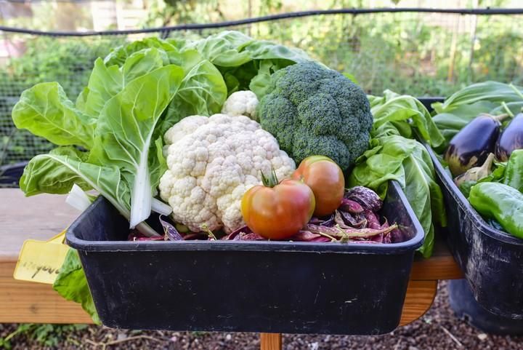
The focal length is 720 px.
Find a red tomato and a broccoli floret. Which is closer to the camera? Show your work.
Red tomato: at (278, 209), depth ≈ 80.1 cm
Broccoli floret: at (317, 114), depth ≈ 96.9 cm
Depths: 80.1 < 96.9
Closer: red tomato
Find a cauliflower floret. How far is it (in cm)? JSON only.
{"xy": [216, 168], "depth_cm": 91.5}
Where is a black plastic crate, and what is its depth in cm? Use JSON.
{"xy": [246, 278], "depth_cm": 78.9}
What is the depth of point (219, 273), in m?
0.789
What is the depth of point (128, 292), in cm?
80.6
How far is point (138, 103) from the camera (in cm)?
94.4
